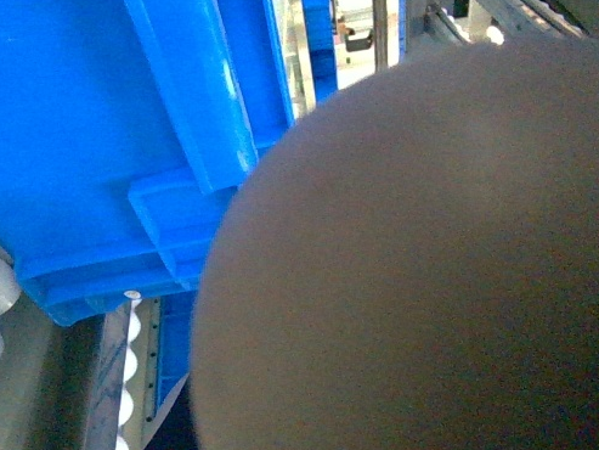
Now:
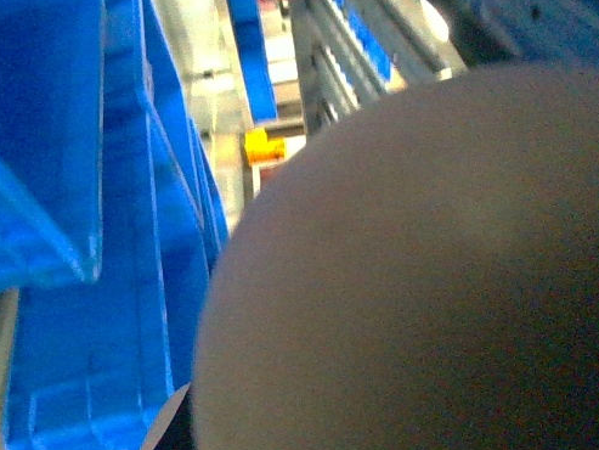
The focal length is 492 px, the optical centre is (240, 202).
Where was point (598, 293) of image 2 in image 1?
on the gripper
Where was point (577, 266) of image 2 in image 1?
on the gripper
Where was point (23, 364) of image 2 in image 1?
[173, 374]
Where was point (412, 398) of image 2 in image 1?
on the gripper
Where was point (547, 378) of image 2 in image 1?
on the gripper
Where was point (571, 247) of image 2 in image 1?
on the gripper
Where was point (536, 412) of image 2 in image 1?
on the gripper
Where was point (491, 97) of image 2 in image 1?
on the gripper
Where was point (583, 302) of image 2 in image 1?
on the gripper
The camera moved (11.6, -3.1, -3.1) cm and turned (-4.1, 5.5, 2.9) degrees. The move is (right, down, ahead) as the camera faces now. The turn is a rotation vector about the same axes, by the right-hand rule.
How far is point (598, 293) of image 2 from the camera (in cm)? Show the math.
Same point in image 1: it moves with the camera, so can't triangulate
Depth by eye ≈ 5.5 cm
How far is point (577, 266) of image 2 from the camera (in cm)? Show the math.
Same point in image 1: it moves with the camera, so can't triangulate
Depth by eye ≈ 5.6 cm
